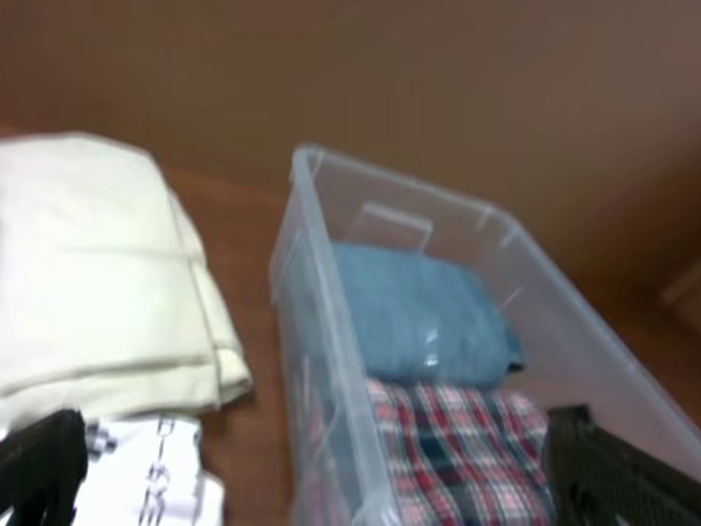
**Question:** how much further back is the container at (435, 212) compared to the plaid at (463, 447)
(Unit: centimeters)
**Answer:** 17

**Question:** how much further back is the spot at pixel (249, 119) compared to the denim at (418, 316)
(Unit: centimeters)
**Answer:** 14

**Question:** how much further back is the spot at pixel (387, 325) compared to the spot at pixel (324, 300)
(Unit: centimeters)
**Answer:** 11

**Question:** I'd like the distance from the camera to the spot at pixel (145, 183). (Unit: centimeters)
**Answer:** 46

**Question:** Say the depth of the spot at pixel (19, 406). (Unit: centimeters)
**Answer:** 26

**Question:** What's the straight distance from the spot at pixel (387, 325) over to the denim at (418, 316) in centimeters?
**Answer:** 4

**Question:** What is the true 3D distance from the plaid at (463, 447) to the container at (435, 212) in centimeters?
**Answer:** 26

